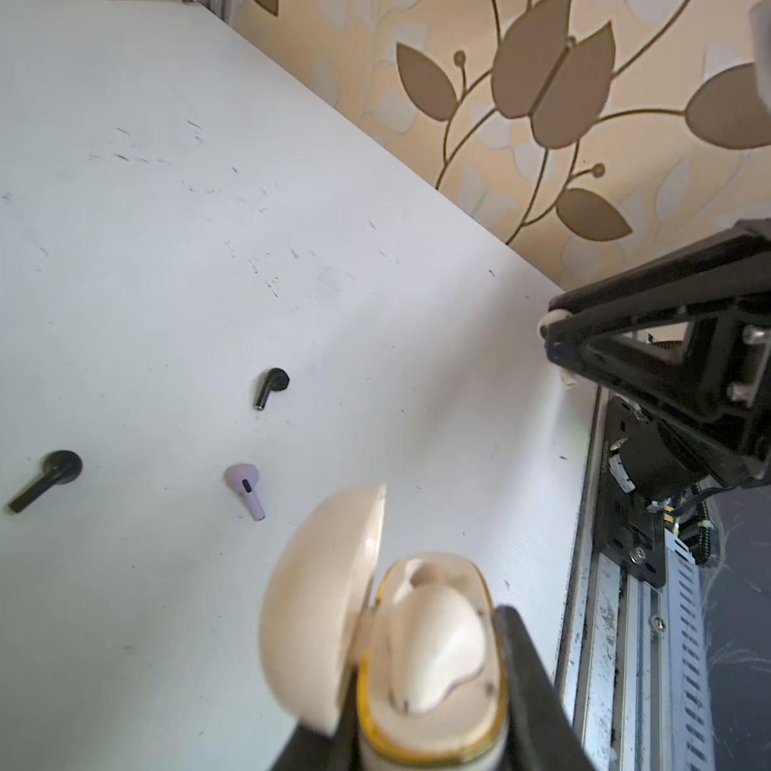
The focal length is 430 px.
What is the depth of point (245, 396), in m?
0.295
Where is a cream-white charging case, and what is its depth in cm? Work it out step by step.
Location: (420, 646)
Opposite edges: (282, 554), (504, 742)
Size in pixels = √((504 - 282)² + (742 - 554)²) = 291 px
Physical size ≈ 4.4 cm
Depth = focal length × physical size / size in pixels = 430 × 4.4 / 291 = 6.5 cm
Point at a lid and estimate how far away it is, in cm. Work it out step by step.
Location: (317, 594)
Opposite edges: (267, 588), (362, 612)
Size in pixels = √((362 - 267)² + (612 - 588)²) = 98 px
Physical size ≈ 1.6 cm
Depth = focal length × physical size / size in pixels = 430 × 1.6 / 98 = 7.0 cm
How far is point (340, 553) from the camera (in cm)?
7.5
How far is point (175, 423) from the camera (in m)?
0.263
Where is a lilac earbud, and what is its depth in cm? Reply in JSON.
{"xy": [240, 474], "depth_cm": 25.4}
